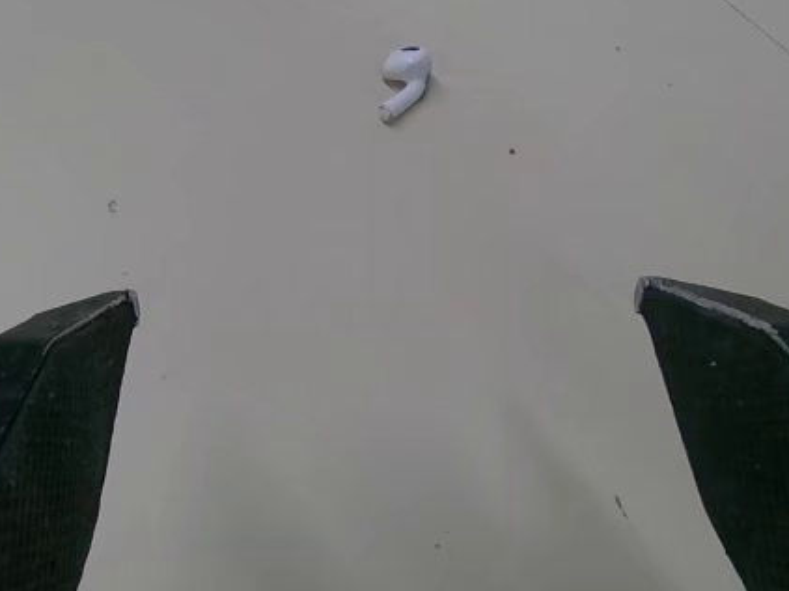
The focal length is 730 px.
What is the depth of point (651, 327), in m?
0.100
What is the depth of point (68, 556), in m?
0.076
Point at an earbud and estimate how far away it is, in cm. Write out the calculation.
Position in the image: (407, 66)
Edge pixels: (402, 112), (408, 47)
Size in the image = √((408 − 402)² + (112 − 47)²) = 65 px
Physical size ≈ 2.3 cm
Depth = focal length × physical size / size in the image = 730 × 2.3 / 65 = 25.8 cm
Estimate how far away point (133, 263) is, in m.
0.213
